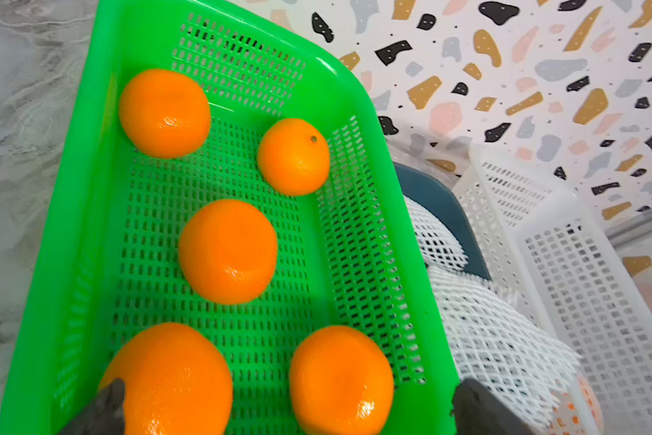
Prompt: Between the bare orange seen at x=173, y=369 and the green basket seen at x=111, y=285, which sits closer to the tool tip?
Response: the bare orange

